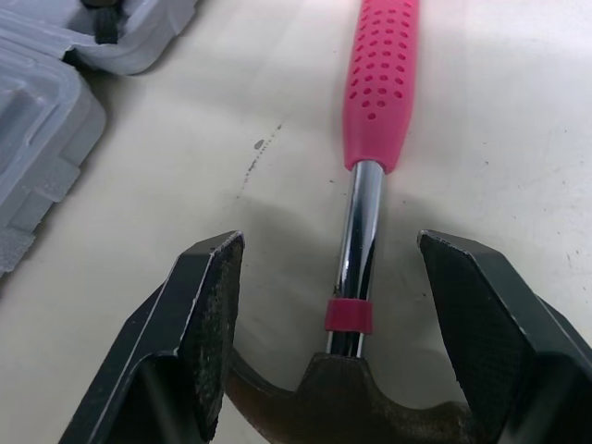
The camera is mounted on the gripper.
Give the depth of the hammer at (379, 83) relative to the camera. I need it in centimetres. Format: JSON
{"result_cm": 11.4}
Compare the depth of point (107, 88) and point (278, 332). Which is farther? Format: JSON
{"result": "point (107, 88)"}
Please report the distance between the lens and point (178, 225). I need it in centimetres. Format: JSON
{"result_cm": 11.6}
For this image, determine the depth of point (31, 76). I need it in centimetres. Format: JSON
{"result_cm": 12.3}
